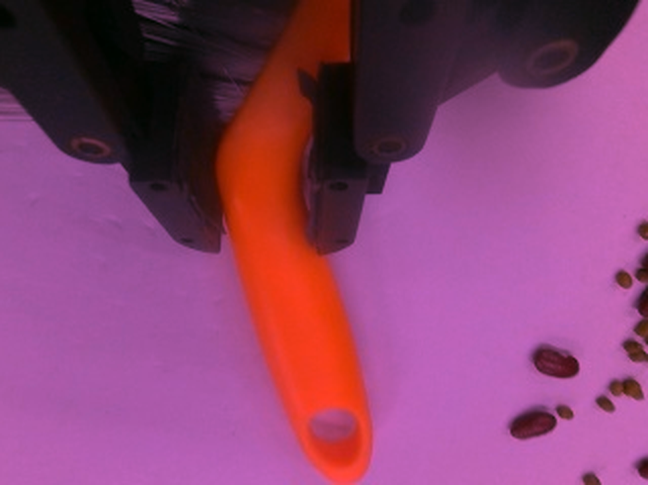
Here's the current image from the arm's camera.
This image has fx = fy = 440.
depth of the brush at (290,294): 9.4cm
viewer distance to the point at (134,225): 11.3cm
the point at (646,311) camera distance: 13.7cm
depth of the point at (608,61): 11.1cm
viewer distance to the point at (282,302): 9.5cm
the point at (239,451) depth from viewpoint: 14.5cm
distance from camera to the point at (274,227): 9.0cm
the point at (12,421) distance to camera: 13.2cm
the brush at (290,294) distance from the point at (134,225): 4.9cm
